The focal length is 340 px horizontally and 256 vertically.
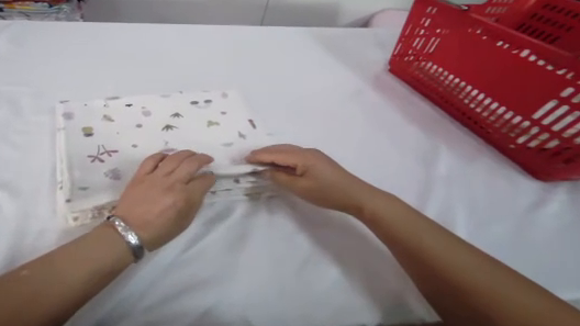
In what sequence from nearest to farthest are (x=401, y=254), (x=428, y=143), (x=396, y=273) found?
(x=401, y=254) < (x=396, y=273) < (x=428, y=143)

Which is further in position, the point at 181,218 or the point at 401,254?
the point at 401,254

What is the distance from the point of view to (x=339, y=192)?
41.2 cm

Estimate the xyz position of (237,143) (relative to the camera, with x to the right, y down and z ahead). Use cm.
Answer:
(-7.4, -3.3, 49.6)

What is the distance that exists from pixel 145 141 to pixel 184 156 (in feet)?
0.42

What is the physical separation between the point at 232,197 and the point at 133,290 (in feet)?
0.56

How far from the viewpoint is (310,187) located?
1.354ft

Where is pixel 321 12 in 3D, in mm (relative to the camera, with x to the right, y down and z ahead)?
(187, -1000, 1667)

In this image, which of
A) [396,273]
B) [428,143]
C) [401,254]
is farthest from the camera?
[428,143]

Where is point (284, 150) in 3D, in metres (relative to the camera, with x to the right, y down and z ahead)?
(-0.009, -0.019, 0.441)

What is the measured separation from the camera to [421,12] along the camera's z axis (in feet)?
2.20

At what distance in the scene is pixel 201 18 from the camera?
1.31 meters

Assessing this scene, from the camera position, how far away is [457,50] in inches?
26.30

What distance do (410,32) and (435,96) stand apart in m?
0.17

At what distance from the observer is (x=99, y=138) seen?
17.15 inches

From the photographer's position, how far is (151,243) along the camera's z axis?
0.34 meters

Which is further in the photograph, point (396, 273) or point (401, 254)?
point (396, 273)

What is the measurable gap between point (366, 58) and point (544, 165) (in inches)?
16.37

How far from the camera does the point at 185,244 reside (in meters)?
0.42

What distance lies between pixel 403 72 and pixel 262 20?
96.2cm

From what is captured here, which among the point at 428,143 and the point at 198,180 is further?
the point at 428,143

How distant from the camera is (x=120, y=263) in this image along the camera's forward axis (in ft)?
1.05

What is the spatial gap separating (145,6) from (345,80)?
37.47 inches
